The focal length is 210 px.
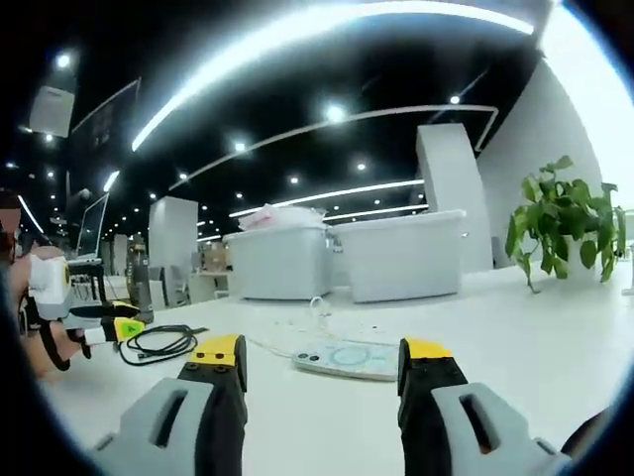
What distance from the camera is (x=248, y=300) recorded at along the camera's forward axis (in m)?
0.774

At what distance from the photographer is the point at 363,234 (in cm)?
59.6

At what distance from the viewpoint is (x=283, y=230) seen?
71.8cm

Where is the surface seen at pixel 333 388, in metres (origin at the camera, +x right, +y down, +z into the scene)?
(0.006, 0.170, 0.194)

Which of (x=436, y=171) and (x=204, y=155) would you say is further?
(x=204, y=155)

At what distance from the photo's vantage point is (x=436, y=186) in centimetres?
243.1

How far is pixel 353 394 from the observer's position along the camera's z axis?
0.584ft

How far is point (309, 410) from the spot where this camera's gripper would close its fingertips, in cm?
12.0

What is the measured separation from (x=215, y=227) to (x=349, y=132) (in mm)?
4444

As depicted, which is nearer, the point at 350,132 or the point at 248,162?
the point at 350,132

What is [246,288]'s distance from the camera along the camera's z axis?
0.798 metres

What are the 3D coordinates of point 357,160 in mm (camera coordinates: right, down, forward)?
(609, -1625, 4113)

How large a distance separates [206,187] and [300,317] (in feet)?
16.814

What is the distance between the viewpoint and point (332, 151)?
12.394 ft

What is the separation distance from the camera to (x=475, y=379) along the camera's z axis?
14.4 centimetres

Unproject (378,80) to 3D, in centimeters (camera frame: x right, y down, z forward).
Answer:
(63.7, -196.5, 201.3)

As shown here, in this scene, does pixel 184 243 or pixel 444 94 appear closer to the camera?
pixel 444 94

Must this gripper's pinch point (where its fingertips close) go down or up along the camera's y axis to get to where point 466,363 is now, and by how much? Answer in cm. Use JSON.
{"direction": "down", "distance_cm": 9.9}

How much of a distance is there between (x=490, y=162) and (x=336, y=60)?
3151mm

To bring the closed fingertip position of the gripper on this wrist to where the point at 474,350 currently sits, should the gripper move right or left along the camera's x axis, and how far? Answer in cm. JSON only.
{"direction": "right", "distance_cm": 18.9}

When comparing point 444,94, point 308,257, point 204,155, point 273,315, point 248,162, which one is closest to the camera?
point 273,315

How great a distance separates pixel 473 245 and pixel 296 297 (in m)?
2.485

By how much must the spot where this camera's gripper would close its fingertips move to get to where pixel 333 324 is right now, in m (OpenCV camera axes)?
(0.001, 0.135, 0.308)

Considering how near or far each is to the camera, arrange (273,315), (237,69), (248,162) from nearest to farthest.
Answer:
(273,315)
(237,69)
(248,162)

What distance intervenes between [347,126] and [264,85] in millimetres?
1530

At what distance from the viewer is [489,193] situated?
3.046 m

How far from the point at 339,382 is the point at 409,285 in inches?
16.77
